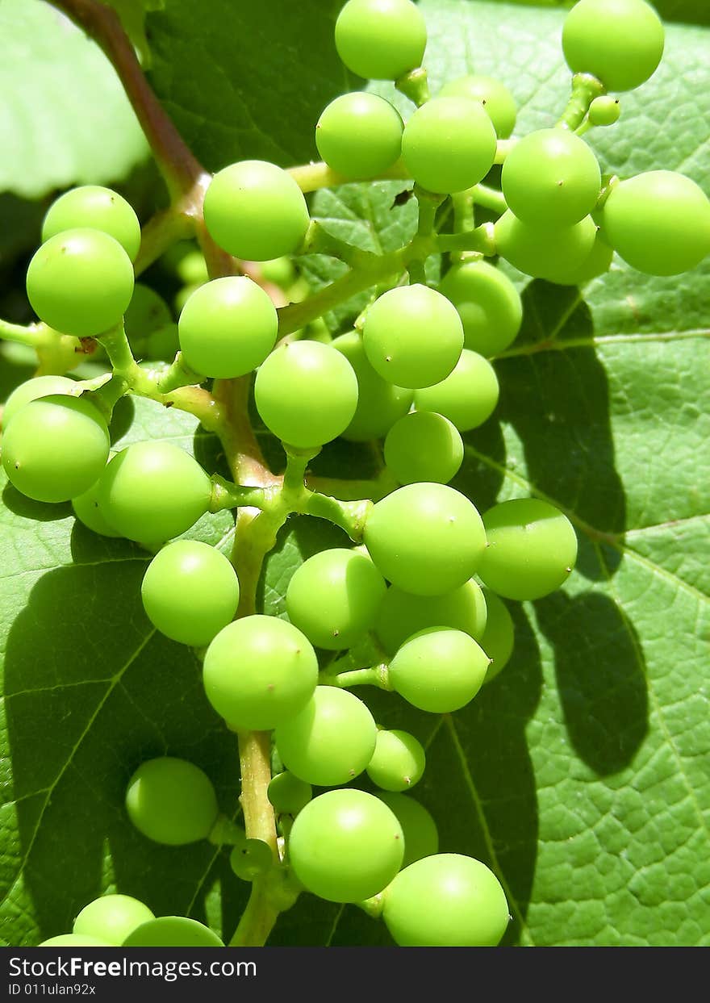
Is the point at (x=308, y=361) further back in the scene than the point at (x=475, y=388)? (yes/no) no
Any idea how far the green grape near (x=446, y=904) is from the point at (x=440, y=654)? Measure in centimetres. 2.3 centimetres
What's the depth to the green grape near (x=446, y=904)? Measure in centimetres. 14.1 centimetres
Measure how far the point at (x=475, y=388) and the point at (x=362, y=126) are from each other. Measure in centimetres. 3.1 centimetres
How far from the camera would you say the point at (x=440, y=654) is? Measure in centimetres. 14.7 centimetres
